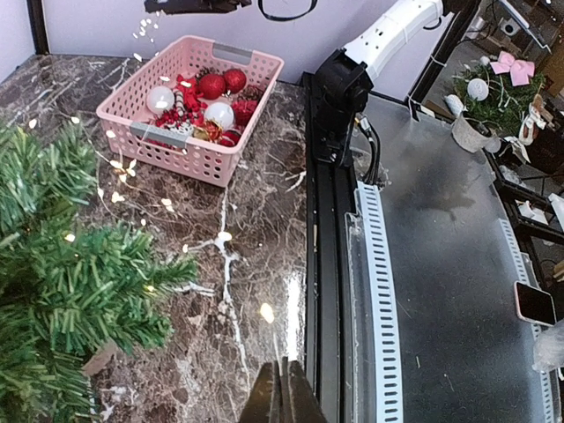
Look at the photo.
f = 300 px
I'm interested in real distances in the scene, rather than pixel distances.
spatial distance the spot at pixel [496, 12] to the spot at pixel [142, 238]: 0.80 m
est. distance the spot at pixel [515, 55] to the spot at pixel [309, 83]: 0.50 m
the spot at pixel [205, 349] depth from viewpoint: 0.29 m
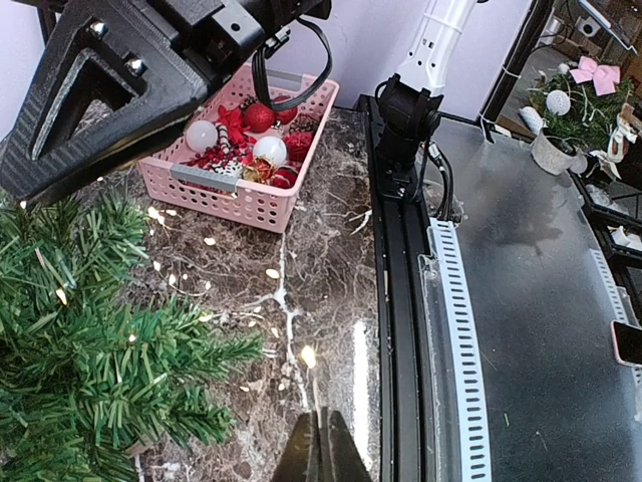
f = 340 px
spatial distance the spot at pixel [427, 410] to the spot at pixel [148, 231]: 0.38 m
est. distance the spot at pixel [178, 101] to the spot at pixel [492, 178]: 0.62 m
the spot at pixel [178, 101] depth from viewpoint: 0.10 m
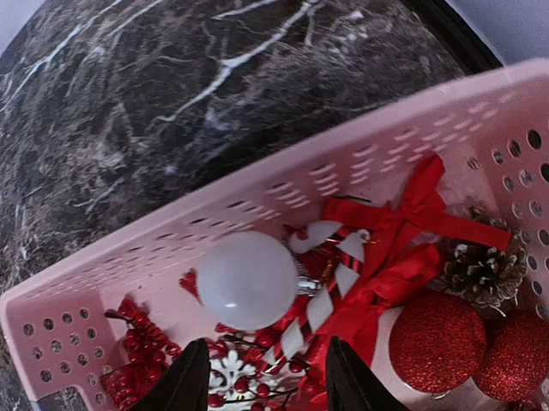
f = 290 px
spatial distance the spot at pixel [30, 287] to the spot at pixel [89, 50]: 0.22 m
est. distance the spot at pixel [356, 393] to the spot at pixel [31, 343]: 0.17 m
the spot at pixel [89, 50] depth from viewpoint: 0.21 m
